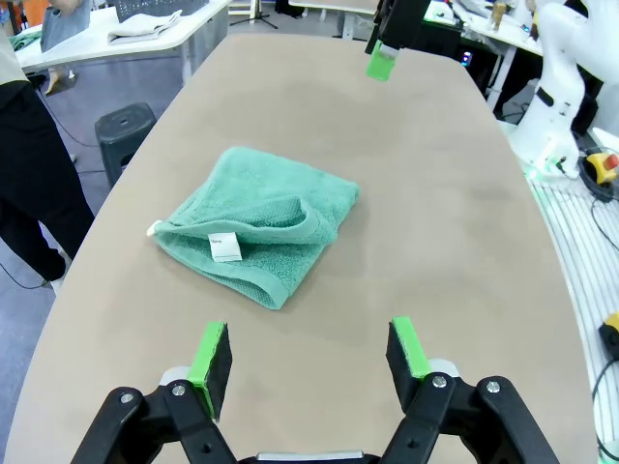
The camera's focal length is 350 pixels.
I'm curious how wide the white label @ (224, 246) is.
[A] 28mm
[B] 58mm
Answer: [A]
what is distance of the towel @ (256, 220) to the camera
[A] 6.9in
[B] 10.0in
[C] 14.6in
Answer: [C]
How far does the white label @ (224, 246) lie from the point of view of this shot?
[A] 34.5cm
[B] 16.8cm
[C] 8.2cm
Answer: [A]
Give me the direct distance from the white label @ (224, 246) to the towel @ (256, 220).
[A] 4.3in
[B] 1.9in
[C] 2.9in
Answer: [B]
